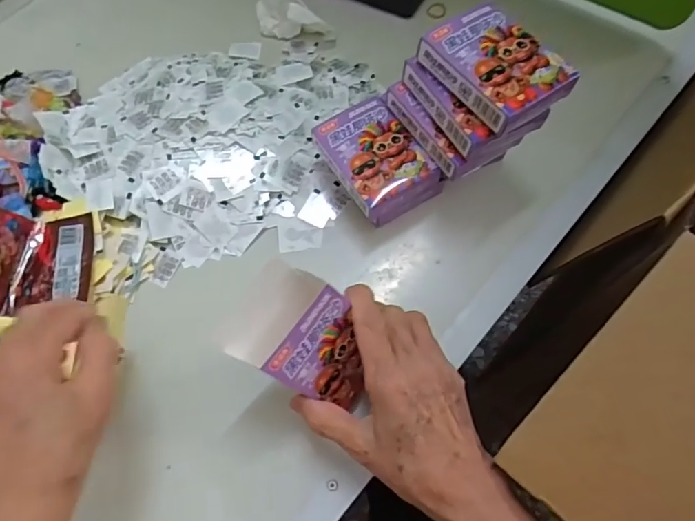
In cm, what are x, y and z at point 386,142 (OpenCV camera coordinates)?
(3.1, -9.5, 41.3)

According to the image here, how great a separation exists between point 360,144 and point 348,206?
0.056 meters

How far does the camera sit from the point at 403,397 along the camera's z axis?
0.294 m

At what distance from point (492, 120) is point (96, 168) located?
1.071ft

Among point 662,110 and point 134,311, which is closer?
point 134,311

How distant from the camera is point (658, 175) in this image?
1.235 feet

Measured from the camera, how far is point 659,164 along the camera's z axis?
0.395 metres

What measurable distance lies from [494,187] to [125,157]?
12.64 inches

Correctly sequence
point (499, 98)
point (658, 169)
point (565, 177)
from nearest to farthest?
point (499, 98) < point (658, 169) < point (565, 177)

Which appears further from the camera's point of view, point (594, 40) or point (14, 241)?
point (594, 40)

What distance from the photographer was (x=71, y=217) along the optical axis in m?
0.410

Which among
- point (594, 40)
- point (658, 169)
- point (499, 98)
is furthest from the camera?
point (594, 40)

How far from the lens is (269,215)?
1.434ft

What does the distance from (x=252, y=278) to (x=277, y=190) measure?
79 mm

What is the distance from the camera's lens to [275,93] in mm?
470

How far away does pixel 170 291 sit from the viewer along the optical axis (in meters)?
0.414

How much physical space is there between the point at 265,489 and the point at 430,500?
126 millimetres

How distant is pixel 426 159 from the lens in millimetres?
406

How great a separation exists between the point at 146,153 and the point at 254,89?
0.369 feet

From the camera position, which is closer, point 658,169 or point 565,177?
point 658,169

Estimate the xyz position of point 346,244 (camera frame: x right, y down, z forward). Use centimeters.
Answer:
(-0.1, -1.3, 42.8)

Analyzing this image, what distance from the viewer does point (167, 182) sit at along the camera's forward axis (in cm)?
42.4

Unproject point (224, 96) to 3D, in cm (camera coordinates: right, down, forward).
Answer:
(-11.0, -14.6, 44.8)
